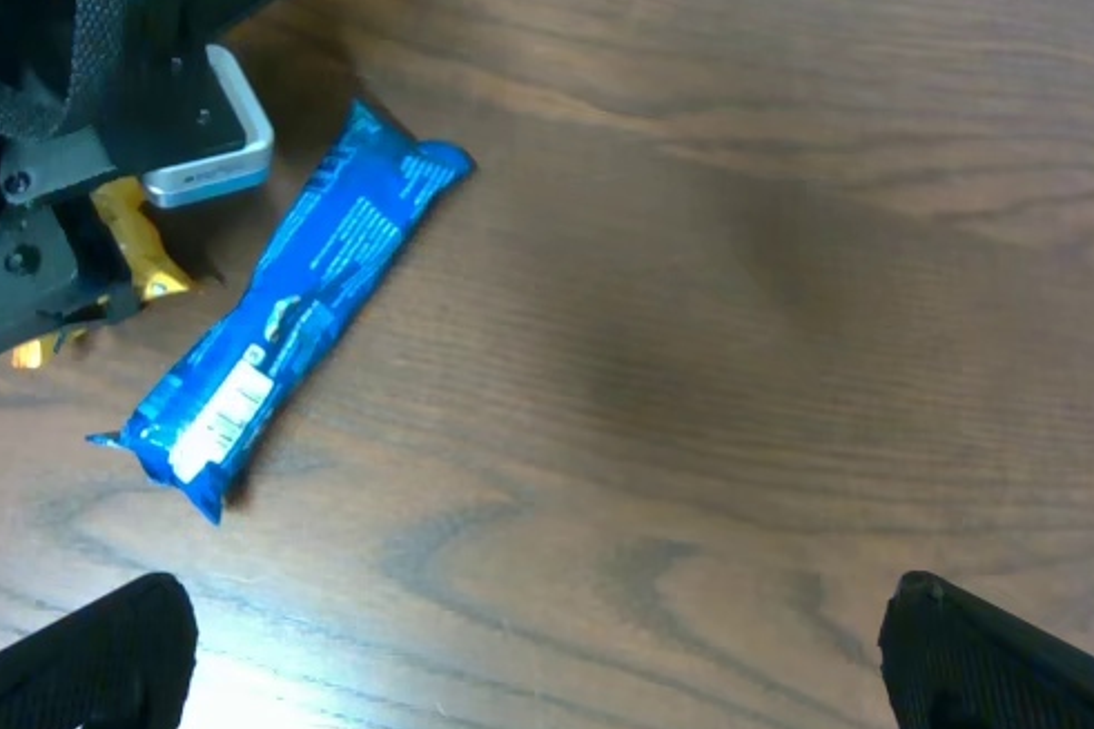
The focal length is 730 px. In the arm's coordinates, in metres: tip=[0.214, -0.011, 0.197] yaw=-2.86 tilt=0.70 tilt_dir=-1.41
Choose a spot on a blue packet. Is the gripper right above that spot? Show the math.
Blue packet: pixel (190, 433)
Where the gripper would land: (478, 583)
Gap right in the image: about -0.109 m
Gap up in the image: about 0.054 m
Image right, in the arm's axes = (cos(yaw), sin(yaw)) = (cos(-2.86), sin(-2.86)) = (-0.961, -0.278)
Image up, in the arm's axes = (-sin(yaw), cos(yaw)) = (0.278, -0.961)
Move = gap right * image right + gap up * image up = -0.109 * (-0.961, -0.278) + 0.054 * (0.278, -0.961) = (0.120, -0.022) m
New position = tip + move = (0.214, -0.011) + (0.120, -0.022) = (0.334, -0.033) m
Distance to move = sqrt(0.120^2 + (-0.022)^2) = 0.122 m
Lined up (within 0.02 m)? 0.122 >= 0.02, so no
